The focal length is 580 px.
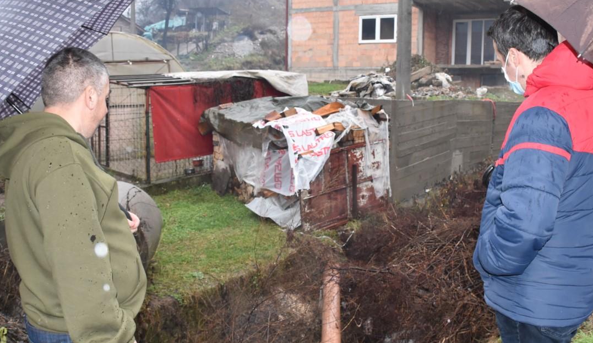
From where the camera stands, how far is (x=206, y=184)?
10339 mm

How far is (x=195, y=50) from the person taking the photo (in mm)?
39885

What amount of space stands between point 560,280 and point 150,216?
458 cm

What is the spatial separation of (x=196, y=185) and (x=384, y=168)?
3350 mm

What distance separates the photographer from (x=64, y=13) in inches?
98.9

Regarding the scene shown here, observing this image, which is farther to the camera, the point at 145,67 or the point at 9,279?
the point at 145,67

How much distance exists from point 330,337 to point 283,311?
27.9 inches

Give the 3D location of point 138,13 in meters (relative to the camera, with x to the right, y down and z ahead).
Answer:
(-12.22, -12.24, 46.00)

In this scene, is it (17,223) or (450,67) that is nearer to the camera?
(17,223)

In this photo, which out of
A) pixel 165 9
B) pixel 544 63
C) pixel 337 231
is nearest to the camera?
pixel 544 63

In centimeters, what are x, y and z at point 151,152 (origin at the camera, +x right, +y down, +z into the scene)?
(-265, -35, 1074)

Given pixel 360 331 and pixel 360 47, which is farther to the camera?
pixel 360 47

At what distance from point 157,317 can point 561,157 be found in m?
4.38

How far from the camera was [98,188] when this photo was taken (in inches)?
77.3

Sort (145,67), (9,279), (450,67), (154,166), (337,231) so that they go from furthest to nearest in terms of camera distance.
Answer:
(450,67)
(145,67)
(154,166)
(337,231)
(9,279)

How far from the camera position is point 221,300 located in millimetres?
5917

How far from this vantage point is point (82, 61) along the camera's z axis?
2075 mm

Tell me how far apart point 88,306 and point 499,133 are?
1211cm

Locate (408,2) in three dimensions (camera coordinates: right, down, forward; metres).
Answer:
(2.00, -3.00, 10.28)

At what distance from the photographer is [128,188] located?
5.92 m

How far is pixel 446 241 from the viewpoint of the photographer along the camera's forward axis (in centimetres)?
540

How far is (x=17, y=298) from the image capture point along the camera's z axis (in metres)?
5.06

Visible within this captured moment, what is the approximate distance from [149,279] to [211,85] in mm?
5230
